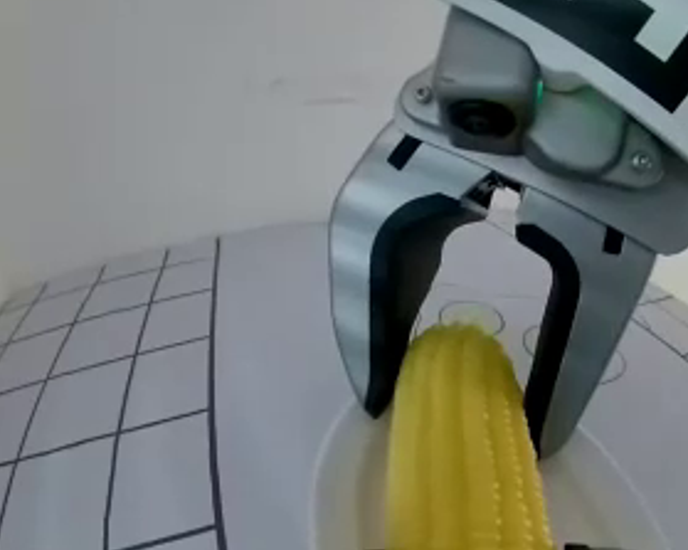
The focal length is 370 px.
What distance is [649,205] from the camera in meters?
0.091

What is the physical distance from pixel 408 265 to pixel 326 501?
99 millimetres

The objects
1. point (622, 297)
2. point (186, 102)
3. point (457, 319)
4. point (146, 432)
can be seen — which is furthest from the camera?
point (186, 102)

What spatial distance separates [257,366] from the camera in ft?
0.720

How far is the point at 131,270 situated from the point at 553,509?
0.392 m

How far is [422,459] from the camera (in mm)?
94

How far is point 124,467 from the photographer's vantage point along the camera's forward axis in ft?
0.533

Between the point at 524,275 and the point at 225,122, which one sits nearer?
the point at 524,275

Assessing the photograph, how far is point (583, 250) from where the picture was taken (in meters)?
0.105

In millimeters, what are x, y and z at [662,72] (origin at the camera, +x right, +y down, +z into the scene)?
(65, -52, 63)

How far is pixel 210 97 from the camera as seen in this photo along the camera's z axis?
1.197 ft

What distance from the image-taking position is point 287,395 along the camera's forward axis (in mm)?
195

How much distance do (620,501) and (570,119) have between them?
15.1cm

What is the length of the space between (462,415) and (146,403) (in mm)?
179

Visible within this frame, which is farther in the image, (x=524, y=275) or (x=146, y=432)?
(x=524, y=275)

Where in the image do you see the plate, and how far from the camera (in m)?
(331, 487), 0.131 m

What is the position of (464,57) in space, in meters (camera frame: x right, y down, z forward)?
(0.026, -0.055, 0.088)

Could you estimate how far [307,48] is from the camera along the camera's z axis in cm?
36.7
